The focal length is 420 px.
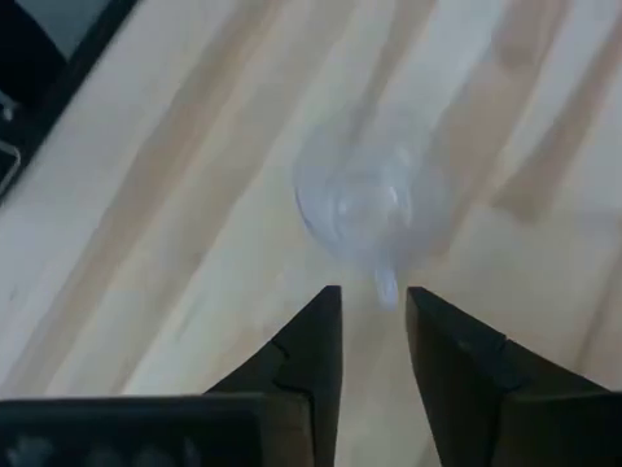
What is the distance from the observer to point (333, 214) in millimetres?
277

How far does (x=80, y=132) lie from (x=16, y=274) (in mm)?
103

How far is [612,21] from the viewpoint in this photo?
27.3 cm

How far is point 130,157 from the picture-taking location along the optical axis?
0.975 ft

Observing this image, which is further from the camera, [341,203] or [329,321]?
[341,203]

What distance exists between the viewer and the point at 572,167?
26.3 centimetres

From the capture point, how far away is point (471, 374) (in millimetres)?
68

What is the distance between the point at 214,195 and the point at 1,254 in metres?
0.148

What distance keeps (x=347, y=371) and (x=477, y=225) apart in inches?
4.88

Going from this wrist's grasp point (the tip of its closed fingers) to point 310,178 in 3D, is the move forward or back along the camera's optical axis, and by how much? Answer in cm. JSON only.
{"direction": "forward", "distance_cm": 17.4}

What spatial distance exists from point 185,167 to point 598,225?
273mm

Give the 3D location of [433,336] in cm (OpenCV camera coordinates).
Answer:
(2.5, 2.1, 8.5)

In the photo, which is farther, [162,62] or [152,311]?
[162,62]

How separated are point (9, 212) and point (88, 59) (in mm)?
119

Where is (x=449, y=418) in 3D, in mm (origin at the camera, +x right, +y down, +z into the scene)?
(28, 37, 84)

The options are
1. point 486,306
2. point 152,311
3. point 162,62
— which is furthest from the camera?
point 162,62

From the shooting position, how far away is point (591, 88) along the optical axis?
0.269m

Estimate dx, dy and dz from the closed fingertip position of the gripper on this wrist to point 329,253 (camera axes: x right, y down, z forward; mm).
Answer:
(-7, -5, 165)

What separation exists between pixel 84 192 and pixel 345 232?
0.178 m

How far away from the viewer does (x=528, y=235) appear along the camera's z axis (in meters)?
0.261

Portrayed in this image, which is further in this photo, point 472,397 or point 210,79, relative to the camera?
point 210,79

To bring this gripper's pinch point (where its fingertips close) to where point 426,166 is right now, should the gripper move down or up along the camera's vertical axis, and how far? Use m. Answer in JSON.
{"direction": "up", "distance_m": 0.062}

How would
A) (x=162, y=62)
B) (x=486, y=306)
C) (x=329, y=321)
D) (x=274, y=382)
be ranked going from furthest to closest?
(x=162, y=62) → (x=486, y=306) → (x=329, y=321) → (x=274, y=382)

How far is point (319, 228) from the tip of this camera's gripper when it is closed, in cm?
17.0

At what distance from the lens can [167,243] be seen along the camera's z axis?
0.939 feet

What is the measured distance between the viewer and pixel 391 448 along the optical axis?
0.253 metres

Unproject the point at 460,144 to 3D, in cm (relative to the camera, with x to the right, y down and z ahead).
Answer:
(9.9, -5.9, 27.4)
